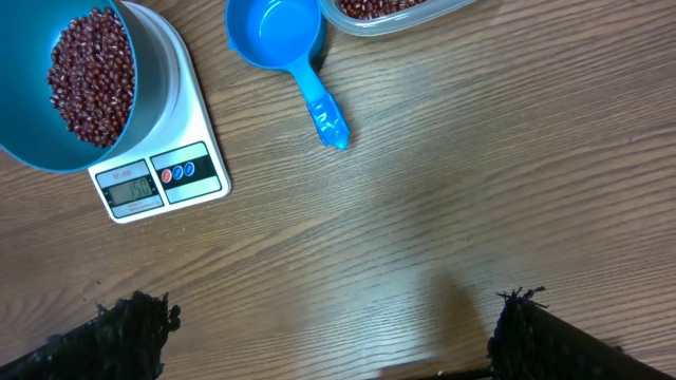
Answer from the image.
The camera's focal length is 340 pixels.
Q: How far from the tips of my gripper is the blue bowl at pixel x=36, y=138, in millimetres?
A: 364 millimetres
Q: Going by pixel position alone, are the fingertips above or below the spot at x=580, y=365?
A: above
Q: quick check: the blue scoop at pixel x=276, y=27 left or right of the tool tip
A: left
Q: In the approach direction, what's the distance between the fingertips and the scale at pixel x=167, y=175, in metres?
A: 0.266 metres
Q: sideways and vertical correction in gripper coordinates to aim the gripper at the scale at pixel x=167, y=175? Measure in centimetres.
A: 18.2 centimetres to the left, 6.8 centimetres down
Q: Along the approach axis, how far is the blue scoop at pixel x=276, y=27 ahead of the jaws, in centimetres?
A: 30.2 centimetres
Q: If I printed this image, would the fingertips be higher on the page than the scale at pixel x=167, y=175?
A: no
